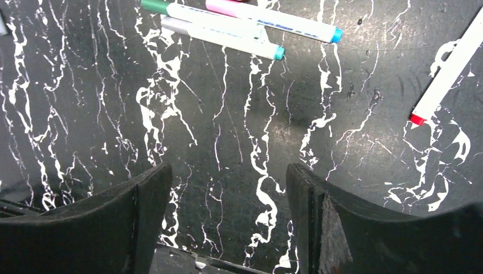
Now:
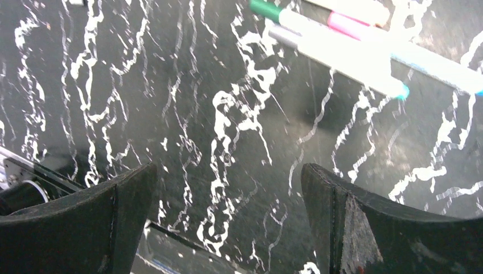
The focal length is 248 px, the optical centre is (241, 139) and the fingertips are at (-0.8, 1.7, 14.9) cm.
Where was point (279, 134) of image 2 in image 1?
[196, 114]
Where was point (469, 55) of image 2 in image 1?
[321, 13]
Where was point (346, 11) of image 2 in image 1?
out of view
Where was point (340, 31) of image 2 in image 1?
[218, 12]
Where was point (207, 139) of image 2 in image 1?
[139, 134]
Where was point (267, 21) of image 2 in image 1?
[162, 16]
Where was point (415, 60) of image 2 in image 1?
[280, 23]
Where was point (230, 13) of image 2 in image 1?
[131, 16]
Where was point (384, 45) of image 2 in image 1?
[254, 15]
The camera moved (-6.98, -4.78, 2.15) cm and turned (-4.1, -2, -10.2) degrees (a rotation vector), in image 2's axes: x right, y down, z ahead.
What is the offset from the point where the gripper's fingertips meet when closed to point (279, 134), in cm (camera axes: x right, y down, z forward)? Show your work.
Same point in image 1: (196, 114)
Lens distortion: small
Without the rotation = (196, 114) rotated by (4.1, 2, 10.2) degrees = (211, 89)
Parallax in x = 211 - 279 = -68 px
Pixels from centre = 211 - 241 = -30 px
Depth = (focal length * move right - pixels from centre * move ahead) / parallax = (248 * (-6.98) - (-30) * 2.15) / (-68) = (-1731.04 - (-64.5)) / (-68) = -1666.54 / (-68) = 24.5 cm
Right of the camera = (x - centre x) * depth / focal length = (279 - 241) * 24.5 / 248 = 3.8 cm
Down from the camera = (y - centre y) * depth / focal length = (134 - 139) * 24.5 / 248 = -0.5 cm
Offset = (right, down, depth) - fingertips = (3.8, -0.5, 24.5) - (-0.8, 1.7, 14.9) = (4.6, -2.2, 9.6) cm
Is that point where the fingertips would close? no
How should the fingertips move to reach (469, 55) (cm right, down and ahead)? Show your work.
Same point in image 1: (321, 13)
Lens distortion: small
Without the rotation = (321, 13) rotated by (4.1, 2, 10.2) degrees = (358, 6)
Parallax in x = 358 - 469 = -111 px
Pixels from centre = 358 - 241 = 117 px
Depth = (focal length * move right - pixels from centre * move ahead) / parallax = (248 * (-6.98) - 117 * 2.15) / (-111) = (-1731.04 - 251.55) / (-111) = -1982.59 / (-111) = 17.9 cm
Right of the camera: about 16.6 cm
Down from the camera: about -6.1 cm
Offset = (right, down, depth) - fingertips = (16.6, -6.1, 17.9) - (-0.8, 1.7, 14.9) = (17.4, -7.8, 3.0) cm
Is that point where the fingertips would close? no
